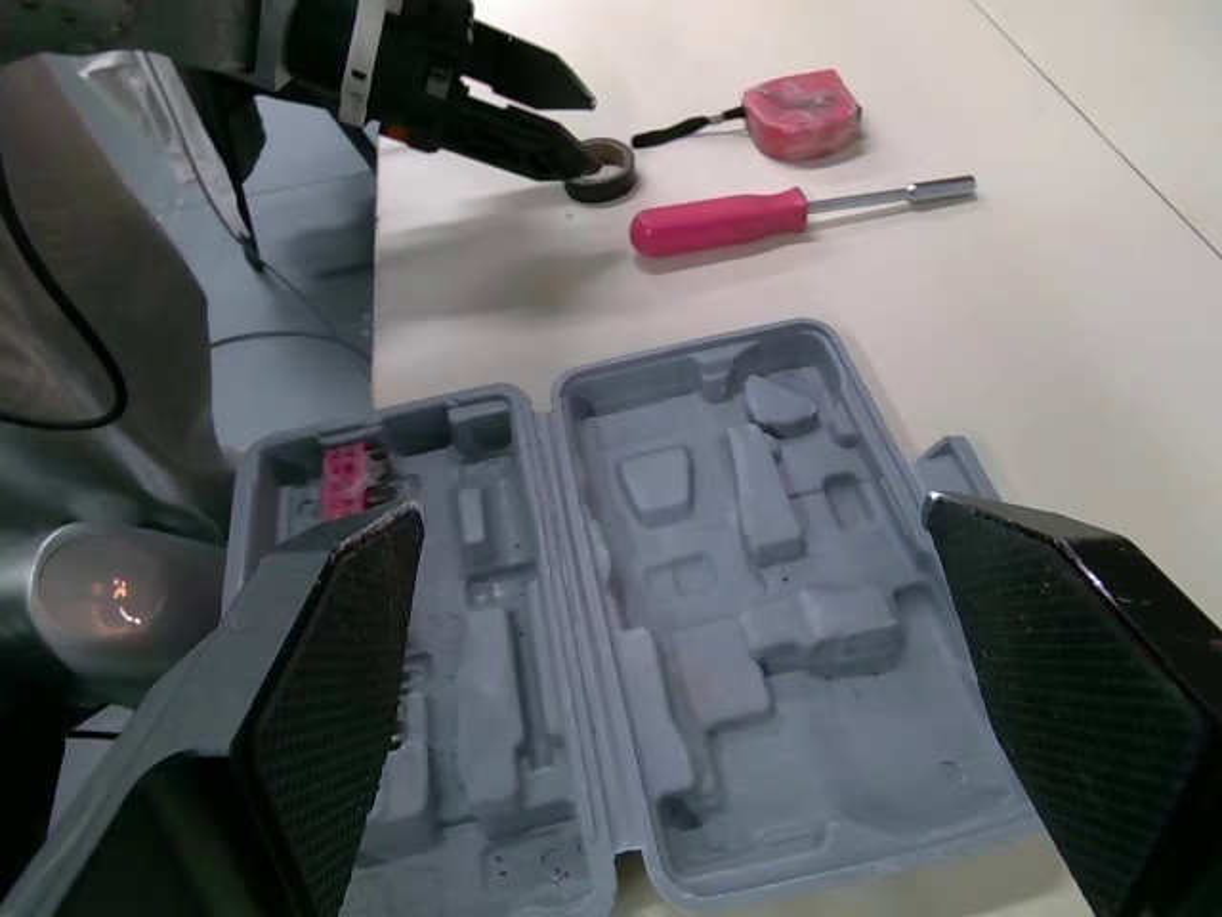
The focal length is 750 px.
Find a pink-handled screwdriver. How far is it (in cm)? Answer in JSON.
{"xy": [745, 218], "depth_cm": 36.4}
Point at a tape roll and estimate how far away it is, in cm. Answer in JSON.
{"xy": [613, 180], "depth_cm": 39.4}
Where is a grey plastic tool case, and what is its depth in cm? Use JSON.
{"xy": [690, 654], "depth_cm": 24.7}
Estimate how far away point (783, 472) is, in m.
0.285
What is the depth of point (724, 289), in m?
0.351
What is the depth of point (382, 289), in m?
0.376
